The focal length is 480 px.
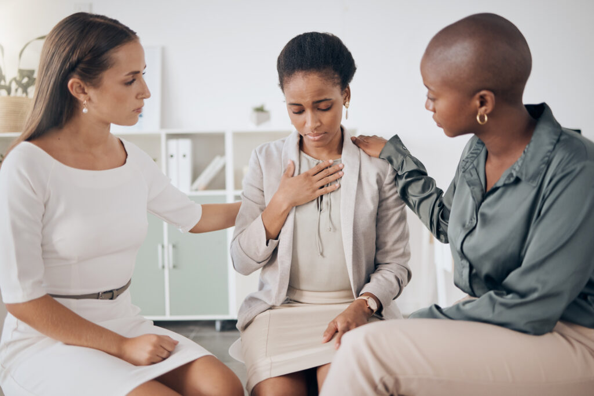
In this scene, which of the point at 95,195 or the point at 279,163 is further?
the point at 279,163

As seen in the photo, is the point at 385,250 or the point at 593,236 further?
the point at 385,250

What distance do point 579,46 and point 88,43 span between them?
11.1 feet

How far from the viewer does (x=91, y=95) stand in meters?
1.19

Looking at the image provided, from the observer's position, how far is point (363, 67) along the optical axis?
3553 millimetres

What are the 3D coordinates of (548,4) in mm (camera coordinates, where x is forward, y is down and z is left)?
(3359, -1349, -1751)

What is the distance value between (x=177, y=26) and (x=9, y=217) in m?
2.86

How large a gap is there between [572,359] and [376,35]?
9.89ft

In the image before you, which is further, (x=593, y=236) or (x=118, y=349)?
(x=118, y=349)

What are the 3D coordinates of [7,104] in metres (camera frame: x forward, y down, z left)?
(3.07, -0.59, 1.84)

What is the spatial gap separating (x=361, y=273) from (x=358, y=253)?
0.06 meters

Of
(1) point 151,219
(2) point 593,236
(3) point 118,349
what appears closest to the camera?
(2) point 593,236

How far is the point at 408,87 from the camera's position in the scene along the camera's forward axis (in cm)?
354

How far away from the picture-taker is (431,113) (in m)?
3.49

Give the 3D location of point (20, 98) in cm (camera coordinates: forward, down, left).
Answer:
(305, -63, 175)

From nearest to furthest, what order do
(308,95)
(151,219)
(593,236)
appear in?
(593,236) < (308,95) < (151,219)

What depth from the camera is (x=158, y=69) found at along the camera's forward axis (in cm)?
354

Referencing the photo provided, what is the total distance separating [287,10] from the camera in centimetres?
356

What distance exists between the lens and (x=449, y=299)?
11.1ft

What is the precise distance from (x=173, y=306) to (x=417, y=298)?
177 centimetres

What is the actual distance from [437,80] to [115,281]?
922mm

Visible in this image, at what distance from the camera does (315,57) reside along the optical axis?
4.43 ft

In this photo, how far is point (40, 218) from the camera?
3.66ft
